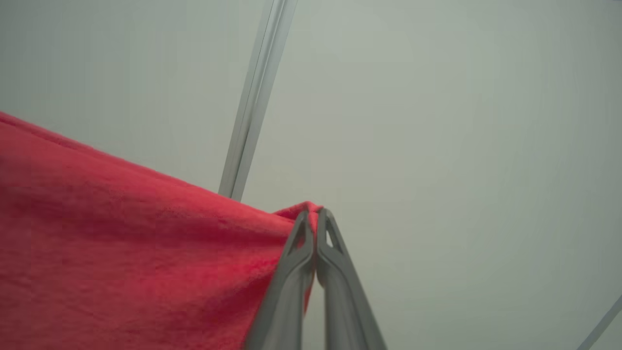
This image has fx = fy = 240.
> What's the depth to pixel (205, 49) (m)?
0.586
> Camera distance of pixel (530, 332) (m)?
0.579
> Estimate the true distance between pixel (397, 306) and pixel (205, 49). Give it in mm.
819
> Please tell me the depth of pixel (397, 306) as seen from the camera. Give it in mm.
627
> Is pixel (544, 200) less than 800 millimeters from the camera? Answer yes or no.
Yes.
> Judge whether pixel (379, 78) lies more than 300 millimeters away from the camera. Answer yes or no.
Yes.
